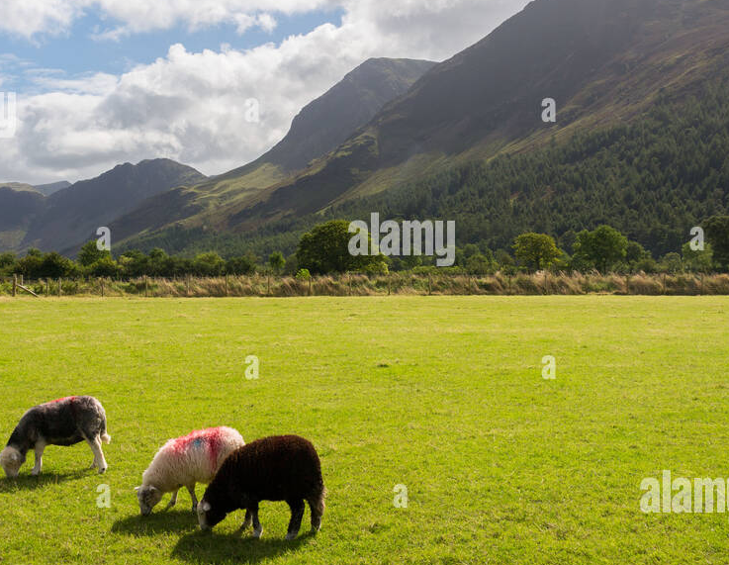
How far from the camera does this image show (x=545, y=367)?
18.8 metres

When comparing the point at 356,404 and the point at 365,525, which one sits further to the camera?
the point at 356,404

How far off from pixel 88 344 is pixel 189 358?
5.78m

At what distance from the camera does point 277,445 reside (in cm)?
809

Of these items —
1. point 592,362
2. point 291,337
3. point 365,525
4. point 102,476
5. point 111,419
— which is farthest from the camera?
point 291,337

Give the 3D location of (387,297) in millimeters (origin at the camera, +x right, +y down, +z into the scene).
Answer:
(2014, 1292, 54563)

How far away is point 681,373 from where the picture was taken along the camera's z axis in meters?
17.8

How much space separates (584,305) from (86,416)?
37043 millimetres

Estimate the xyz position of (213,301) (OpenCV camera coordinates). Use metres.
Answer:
(-11.94, 1.54, 52.54)

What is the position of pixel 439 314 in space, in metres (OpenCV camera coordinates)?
(4.43, 1.87, 37.51)

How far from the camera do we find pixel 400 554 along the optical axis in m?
7.47

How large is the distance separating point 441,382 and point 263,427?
6.14m

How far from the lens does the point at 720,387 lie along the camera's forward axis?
15932 millimetres

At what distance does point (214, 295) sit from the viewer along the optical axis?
61512mm

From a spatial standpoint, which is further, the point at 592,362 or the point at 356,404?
the point at 592,362

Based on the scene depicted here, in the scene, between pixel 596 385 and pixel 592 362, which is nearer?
pixel 596 385

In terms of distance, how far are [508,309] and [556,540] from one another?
109ft

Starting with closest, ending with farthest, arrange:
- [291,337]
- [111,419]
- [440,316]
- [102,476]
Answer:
[102,476] → [111,419] → [291,337] → [440,316]

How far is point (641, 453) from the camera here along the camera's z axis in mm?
10960

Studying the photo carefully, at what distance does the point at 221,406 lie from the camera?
1480 cm

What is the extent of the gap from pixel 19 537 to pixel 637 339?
22175 mm

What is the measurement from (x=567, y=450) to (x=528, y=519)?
10.7ft

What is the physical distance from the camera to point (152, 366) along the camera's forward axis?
2032 cm
